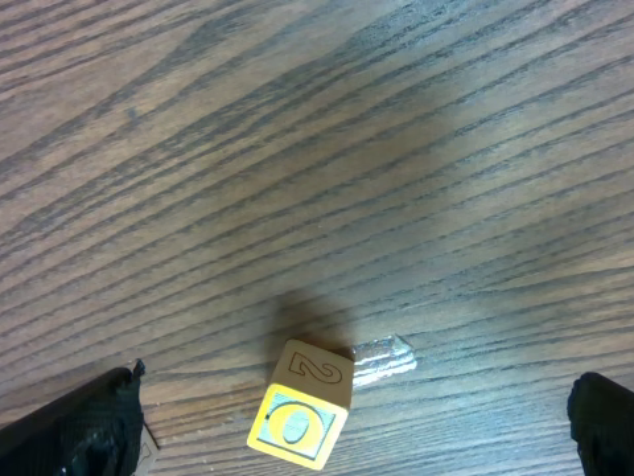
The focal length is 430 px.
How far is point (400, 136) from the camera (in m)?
0.149
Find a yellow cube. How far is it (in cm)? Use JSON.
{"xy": [304, 410], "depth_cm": 15.0}
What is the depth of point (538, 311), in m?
0.167
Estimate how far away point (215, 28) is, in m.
0.141
